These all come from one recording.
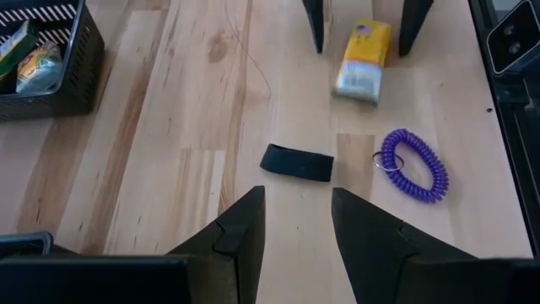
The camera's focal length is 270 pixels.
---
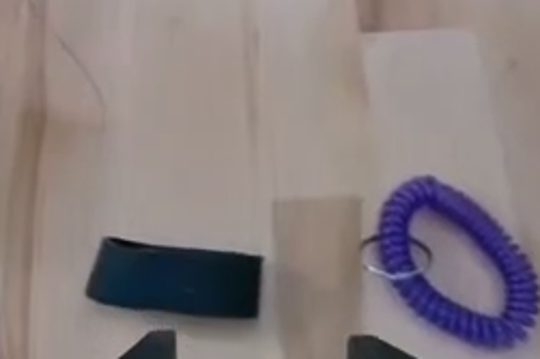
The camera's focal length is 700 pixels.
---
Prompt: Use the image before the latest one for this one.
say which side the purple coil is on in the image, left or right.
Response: right

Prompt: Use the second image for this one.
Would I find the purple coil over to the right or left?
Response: right

